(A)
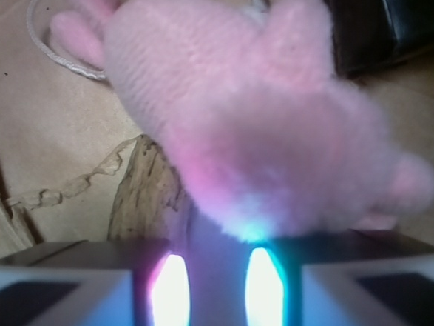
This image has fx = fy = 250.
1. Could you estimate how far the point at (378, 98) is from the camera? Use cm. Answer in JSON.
{"result_cm": 8.2}
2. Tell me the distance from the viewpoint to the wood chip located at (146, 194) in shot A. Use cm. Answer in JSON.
{"result_cm": 7.2}
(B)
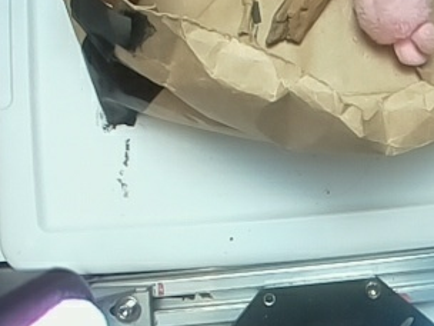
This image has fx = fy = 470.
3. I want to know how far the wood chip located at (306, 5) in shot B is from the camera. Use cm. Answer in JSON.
{"result_cm": 29.5}
